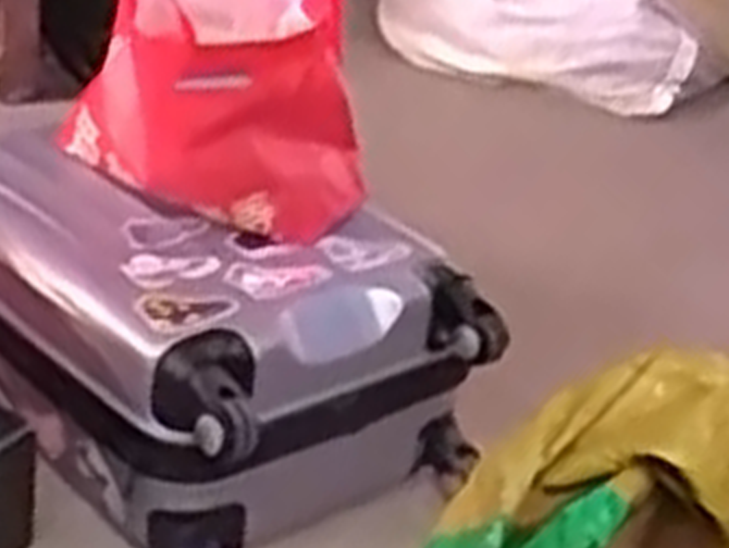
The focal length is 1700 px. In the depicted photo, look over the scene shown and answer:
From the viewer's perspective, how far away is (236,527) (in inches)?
55.90

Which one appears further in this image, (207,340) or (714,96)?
(714,96)

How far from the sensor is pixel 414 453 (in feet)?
5.182

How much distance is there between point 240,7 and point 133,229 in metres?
0.292

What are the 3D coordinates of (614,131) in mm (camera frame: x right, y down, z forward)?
(381, -218, 2630)

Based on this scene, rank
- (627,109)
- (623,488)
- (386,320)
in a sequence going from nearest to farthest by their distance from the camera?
(623,488)
(386,320)
(627,109)

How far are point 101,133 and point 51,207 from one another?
0.083 m

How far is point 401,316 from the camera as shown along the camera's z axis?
1.508m

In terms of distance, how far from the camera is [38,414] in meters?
1.478

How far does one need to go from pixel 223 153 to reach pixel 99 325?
8.10 inches

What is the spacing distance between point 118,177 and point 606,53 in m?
1.098

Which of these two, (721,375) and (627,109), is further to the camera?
(627,109)

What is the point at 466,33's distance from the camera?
2.548 metres

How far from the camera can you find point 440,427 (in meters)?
1.596

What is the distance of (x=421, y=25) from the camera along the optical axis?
2603mm

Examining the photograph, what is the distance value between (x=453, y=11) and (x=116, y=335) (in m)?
1.300

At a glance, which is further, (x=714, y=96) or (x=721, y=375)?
(x=714, y=96)

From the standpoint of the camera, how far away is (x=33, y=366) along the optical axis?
1.463 meters

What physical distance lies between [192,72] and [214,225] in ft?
0.512

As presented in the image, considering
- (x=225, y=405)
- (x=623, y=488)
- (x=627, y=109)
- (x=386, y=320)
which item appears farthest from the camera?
(x=627, y=109)

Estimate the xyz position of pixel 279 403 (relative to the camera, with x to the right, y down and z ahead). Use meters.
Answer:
(-0.071, 0.109, 1.426)

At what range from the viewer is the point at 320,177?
154.5cm

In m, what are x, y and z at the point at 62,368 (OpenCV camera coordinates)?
(-0.256, 0.080, 1.431)
